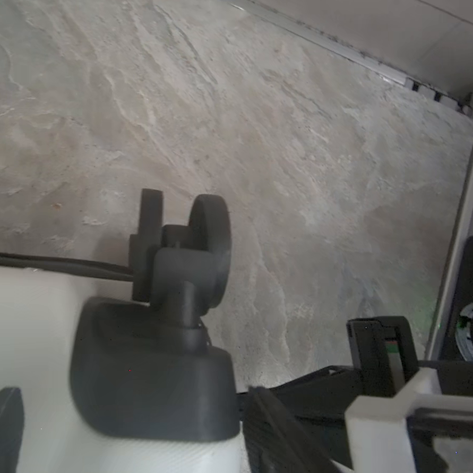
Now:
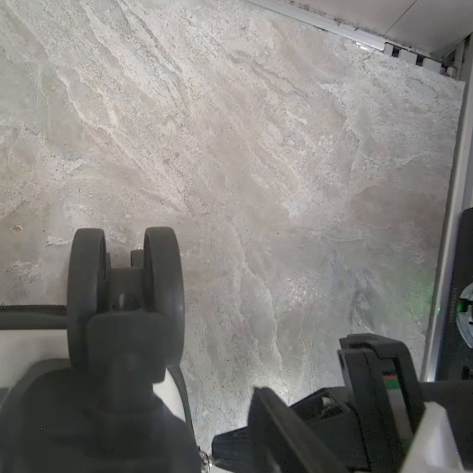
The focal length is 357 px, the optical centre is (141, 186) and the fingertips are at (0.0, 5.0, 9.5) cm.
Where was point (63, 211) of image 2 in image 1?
[100, 195]
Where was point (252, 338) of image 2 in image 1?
[264, 330]
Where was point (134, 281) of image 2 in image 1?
[186, 234]
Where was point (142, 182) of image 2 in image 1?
[173, 178]
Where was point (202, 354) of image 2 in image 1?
[217, 338]
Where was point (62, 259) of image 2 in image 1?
[95, 238]
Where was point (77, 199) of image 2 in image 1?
[113, 186]
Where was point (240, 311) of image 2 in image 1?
[254, 304]
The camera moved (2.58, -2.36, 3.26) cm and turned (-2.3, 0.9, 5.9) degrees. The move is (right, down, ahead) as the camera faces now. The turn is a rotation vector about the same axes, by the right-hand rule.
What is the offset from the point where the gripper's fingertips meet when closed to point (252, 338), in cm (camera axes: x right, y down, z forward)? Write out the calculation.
Match in image 1: (264, 330)
Lens distortion: small
With the camera's turn undone = (264, 330) rotated by (2.3, -0.9, -5.9) degrees = (269, 300)
Disparity in y = 300 - 338 = -38 px
Pixels from centre = 300 - 186 = 114 px
Depth = (focal length * move down - pixels from centre * move ahead) / disparity = (357 * (-2.36) - 114 * 3.26) / (-38) = (-842.52 - 371.64) / (-38) = -1214.16 / (-38) = 32.0 cm
Right of the camera: about 10.0 cm
Down from the camera: about 12.8 cm
Offset = (right, down, depth) - fingertips = (10.0, 12.8, 32.0) - (0.0, 5.0, 9.5) = (10.0, 7.8, 22.5) cm
If I closed now, would that point be between the fingertips? no
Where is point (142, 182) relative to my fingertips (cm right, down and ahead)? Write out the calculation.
Match in image 1: (173, 178)
Lens distortion: small
With the camera's turn undone = (173, 178) rotated by (2.3, -0.9, -5.9) degrees = (166, 161)
Disparity in x = 166 - 142 = 24 px
Pixels from centre = 166 - 141 = 25 px
Depth = (focal length * move right - pixels from centre * move ahead) / disparity = (357 * 2.58 - 25 * 3.26) / 24 = (921.06 - 81.5) / 24 = 839.56 / 24 = 35.0 cm
Right of the camera = (x - centre x) * depth / focal length = (142 - 141) * 35.0 / 357 = 0.1 cm
Down from the camera = (y - centre y) * depth / focal length = (182 - 186) * 35.0 / 357 = -0.4 cm
Offset = (right, down, depth) - fingertips = (0.1, -0.4, 35.0) - (0.0, 5.0, 9.5) = (0.1, -5.4, 25.5) cm
If I closed now, would that point be between the fingertips? no
